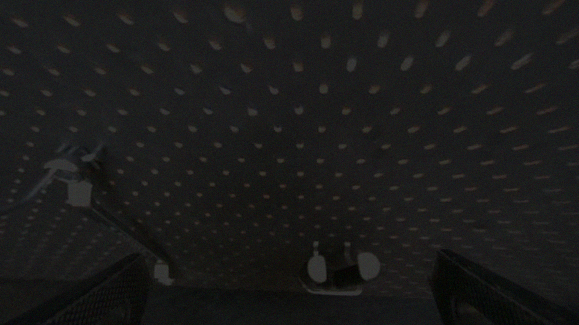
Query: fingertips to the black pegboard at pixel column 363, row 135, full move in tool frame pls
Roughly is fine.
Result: right: 4 cm / up: 2 cm / forward: 9 cm
